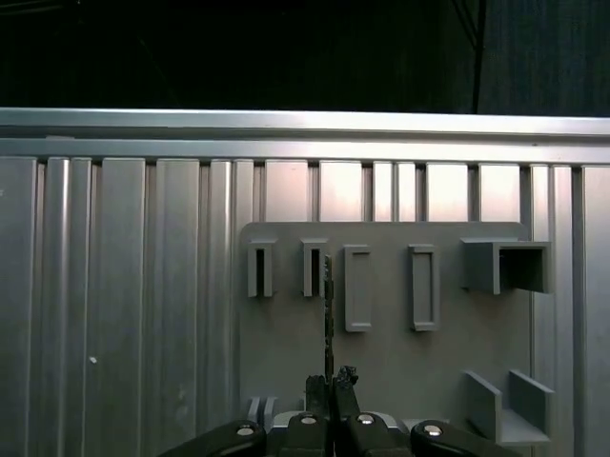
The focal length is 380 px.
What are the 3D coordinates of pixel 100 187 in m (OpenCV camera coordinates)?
(-0.148, -0.034, 0.274)

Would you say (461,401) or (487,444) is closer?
(487,444)

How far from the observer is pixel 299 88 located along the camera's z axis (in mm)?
1111

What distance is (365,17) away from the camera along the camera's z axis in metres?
1.13

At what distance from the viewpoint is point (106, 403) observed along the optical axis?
0.873 ft

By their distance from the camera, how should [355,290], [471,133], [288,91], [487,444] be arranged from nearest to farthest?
1. [487,444]
2. [355,290]
3. [471,133]
4. [288,91]

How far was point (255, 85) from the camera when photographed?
3.634ft

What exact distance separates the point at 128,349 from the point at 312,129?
8.08 inches

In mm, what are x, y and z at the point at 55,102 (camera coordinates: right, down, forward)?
(-729, -387, 1098)

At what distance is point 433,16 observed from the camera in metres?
1.14

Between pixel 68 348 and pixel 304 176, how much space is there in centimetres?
20.9

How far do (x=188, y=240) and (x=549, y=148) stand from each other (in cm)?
27.6

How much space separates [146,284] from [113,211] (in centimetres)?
5.7

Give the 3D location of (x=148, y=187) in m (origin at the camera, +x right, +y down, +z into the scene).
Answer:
(-0.113, -0.034, 0.274)

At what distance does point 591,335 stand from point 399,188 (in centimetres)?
17.8

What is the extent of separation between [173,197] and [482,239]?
8.82 inches

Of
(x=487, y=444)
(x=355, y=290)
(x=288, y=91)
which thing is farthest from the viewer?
(x=288, y=91)

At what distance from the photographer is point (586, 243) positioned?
27.9cm

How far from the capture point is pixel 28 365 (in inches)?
10.44

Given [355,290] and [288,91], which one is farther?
[288,91]

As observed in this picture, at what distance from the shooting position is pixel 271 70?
1.11 meters

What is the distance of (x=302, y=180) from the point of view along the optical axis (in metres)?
0.27
